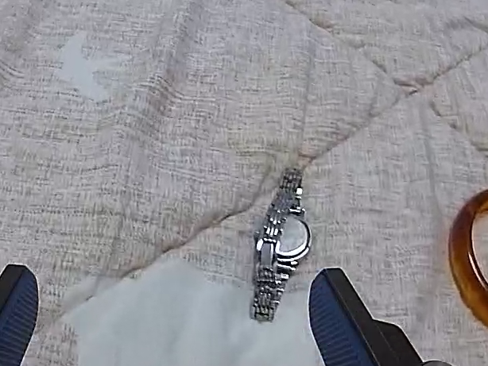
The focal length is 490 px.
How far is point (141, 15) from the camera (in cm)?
27.6
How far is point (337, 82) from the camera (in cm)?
25.6
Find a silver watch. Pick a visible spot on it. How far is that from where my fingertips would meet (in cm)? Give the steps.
Where the fingertips would meet: pixel (171, 273), depth ≈ 13.1 cm
Silver watch: pixel (283, 238), depth ≈ 19.6 cm
Forward = object depth − fingertip depth = 19.6 − 13.1 = 6.5 cm
Right of the fingertips ≈ 4.6 cm
Down from the fingertips ≈ 0.3 cm
Distance = √(forward² + right² + down²) = √(6.5² + 4.6² + 0.3²) = 8.0 cm
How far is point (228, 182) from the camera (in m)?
0.21
